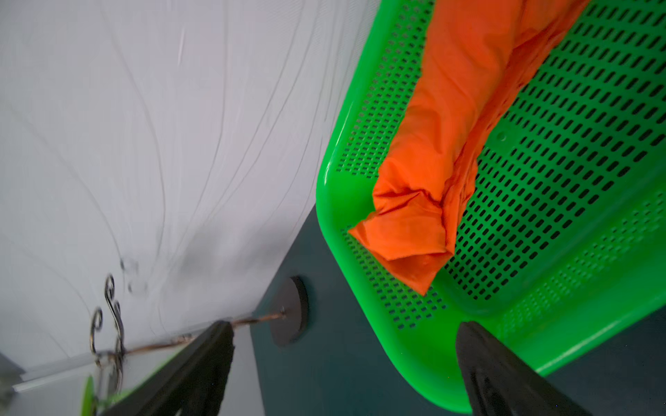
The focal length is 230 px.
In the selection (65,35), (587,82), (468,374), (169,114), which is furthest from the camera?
(169,114)

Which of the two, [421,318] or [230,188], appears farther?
[230,188]

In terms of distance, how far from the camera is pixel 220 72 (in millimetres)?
275

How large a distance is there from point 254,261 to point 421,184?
49.6cm

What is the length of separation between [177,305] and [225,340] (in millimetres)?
662

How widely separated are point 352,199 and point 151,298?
1.794ft

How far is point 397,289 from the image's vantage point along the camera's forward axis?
0.811 ft

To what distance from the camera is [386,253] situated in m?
0.243

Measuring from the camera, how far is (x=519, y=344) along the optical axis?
0.456ft

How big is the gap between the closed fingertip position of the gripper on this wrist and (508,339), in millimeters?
136

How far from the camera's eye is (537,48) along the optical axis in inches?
7.05

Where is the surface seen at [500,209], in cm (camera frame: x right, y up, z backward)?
(15.4, -0.3, -21.5)

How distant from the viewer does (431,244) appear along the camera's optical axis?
0.233 meters

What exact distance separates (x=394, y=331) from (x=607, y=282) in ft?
0.478

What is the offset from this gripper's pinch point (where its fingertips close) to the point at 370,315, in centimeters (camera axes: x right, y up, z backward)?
(3.5, -4.9, -13.3)

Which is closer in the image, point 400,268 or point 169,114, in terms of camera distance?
point 400,268

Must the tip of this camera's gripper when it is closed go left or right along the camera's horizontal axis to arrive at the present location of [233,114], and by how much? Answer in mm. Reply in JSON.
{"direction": "left", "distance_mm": 137}

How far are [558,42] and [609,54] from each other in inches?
1.25

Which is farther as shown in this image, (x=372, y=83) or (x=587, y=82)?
(x=372, y=83)

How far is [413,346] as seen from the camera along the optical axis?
20.2 cm

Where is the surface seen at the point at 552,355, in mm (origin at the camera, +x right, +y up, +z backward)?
(115, -73, -122)

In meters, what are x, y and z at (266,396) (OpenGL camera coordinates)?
(-0.195, -0.514, -0.674)

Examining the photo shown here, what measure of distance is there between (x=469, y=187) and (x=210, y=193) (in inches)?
15.13

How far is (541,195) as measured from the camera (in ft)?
0.627

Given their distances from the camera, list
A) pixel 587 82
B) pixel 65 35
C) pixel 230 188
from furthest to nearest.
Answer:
pixel 230 188 → pixel 65 35 → pixel 587 82

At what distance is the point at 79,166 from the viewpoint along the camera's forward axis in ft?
0.952

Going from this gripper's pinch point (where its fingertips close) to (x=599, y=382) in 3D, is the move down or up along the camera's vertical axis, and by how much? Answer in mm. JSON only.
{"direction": "down", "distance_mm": 73}
